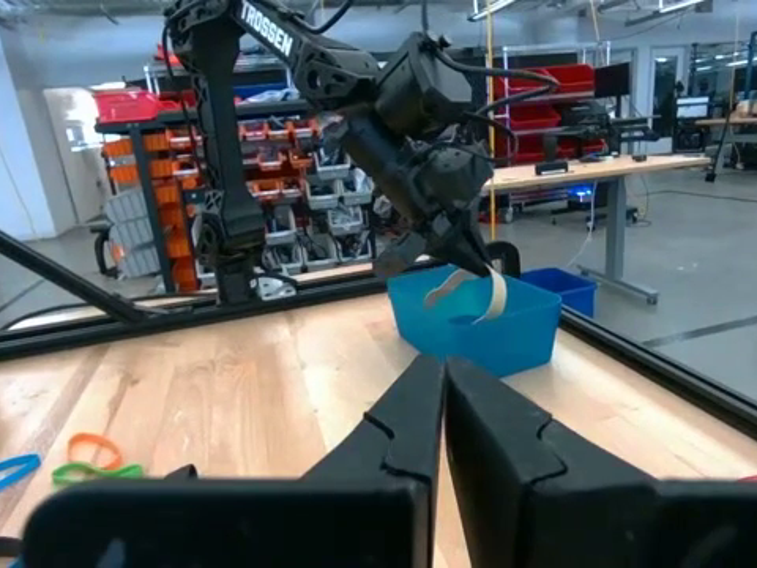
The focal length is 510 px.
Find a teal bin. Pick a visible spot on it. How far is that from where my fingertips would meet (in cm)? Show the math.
Where the fingertips would meet: at (437, 374), depth ≈ 10.9 cm
Teal bin: at (505, 344), depth ≈ 48.6 cm
Forward = object depth - fingertip depth = 48.6 - 10.9 = 37.7 cm
Right of the fingertips ≈ 10.2 cm
Down from the fingertips ≈ 3.6 cm
Total distance = √(forward² + right² + down²) = √(37.7² + 10.2² + 3.6²) = 39.2 cm
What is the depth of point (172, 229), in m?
2.628
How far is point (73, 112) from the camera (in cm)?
474.8
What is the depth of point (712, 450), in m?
0.365
